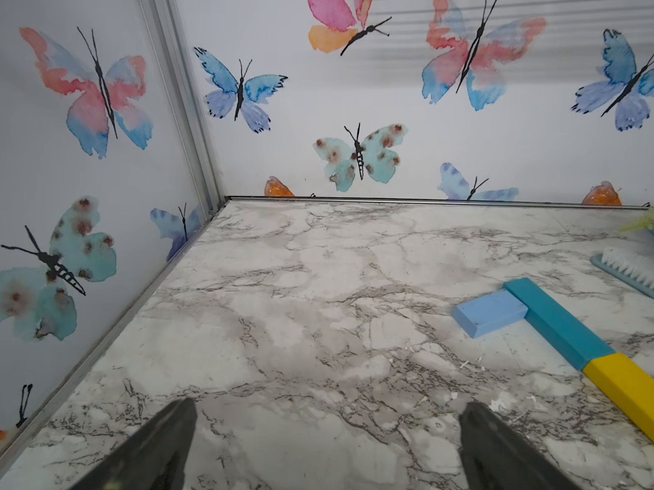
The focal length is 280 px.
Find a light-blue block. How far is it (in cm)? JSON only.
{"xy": [494, 310], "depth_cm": 26.3}
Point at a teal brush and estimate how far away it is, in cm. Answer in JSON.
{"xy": [638, 270], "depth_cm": 30.0}
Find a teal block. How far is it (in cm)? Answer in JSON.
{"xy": [560, 327], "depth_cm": 24.6}
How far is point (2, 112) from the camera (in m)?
0.251
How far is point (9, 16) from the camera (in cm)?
25.1
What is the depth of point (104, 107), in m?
0.340
